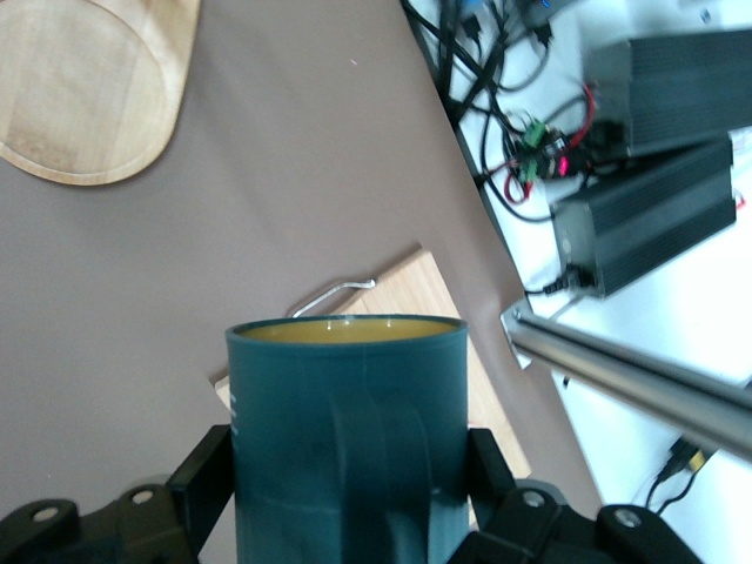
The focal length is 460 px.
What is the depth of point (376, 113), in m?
0.422
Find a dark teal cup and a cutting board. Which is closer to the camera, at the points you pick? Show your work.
Dark teal cup: pixel (348, 404), depth ≈ 10.7 cm
Cutting board: pixel (95, 69), depth ≈ 32.4 cm
Comparison: 10.7 < 32.4
Closer: dark teal cup
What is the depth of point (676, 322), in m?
0.674
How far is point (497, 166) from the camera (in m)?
0.490
